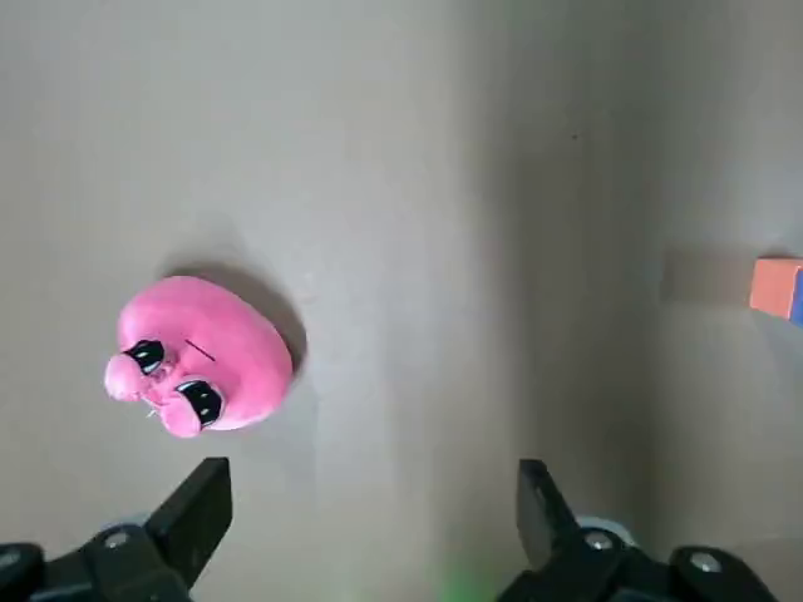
Q: width of the pink plush at pixel (x=202, y=358) (centimetres)?
A: 19.7
Q: How far is the orange block at pixel (x=773, y=276) from where the picture was taken (centimetres)?
A: 55.4
